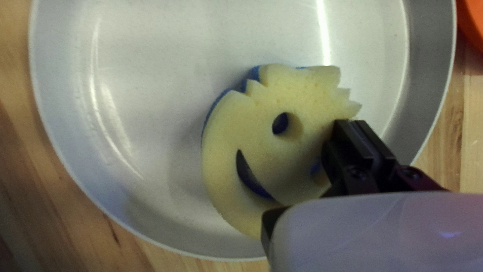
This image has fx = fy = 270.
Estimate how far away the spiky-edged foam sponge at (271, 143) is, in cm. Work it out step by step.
True size: about 9.4 cm
Edges: (206, 188), (349, 90)
Size in pixels = sqrt((349 - 206)^2 + (188 - 90)^2) = 173 px
Depth = focal length * true size / size in pixels = 270 * 9.4 / 173 = 14.7 cm
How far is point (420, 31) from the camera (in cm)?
18.8
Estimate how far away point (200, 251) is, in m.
0.177
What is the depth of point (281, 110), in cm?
14.4
